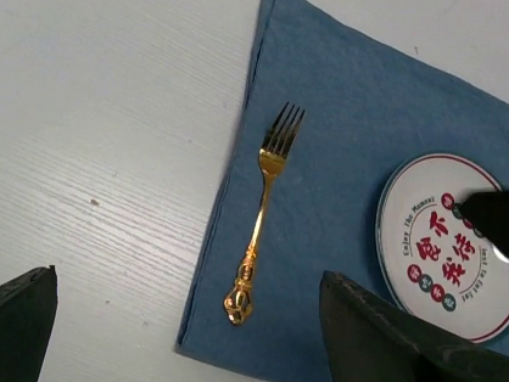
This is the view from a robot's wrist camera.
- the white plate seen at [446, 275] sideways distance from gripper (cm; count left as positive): -25.0
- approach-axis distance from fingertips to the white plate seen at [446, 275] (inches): 7.3
